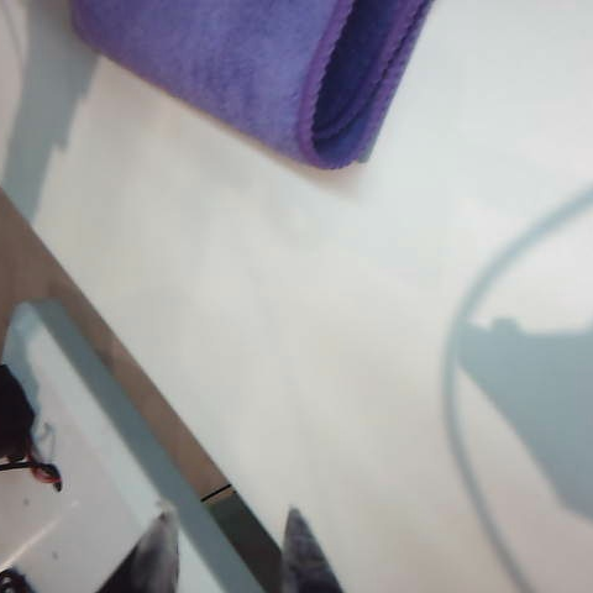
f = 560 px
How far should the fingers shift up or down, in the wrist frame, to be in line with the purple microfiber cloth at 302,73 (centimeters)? 5.3 cm up
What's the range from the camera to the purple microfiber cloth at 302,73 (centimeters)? 15.3 cm
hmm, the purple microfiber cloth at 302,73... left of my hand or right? right
